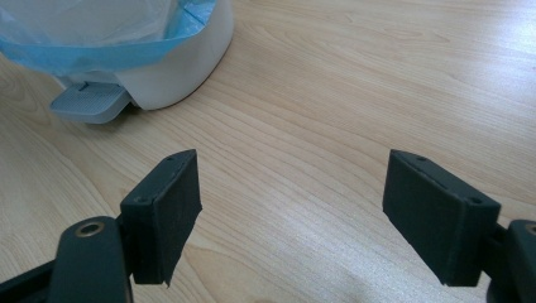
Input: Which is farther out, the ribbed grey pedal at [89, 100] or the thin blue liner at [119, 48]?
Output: Farther: the ribbed grey pedal
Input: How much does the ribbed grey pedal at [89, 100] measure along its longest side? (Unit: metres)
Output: About 0.072 m, I think.
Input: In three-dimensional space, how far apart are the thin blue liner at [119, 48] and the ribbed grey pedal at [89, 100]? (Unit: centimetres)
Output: They're about 7.2 cm apart.
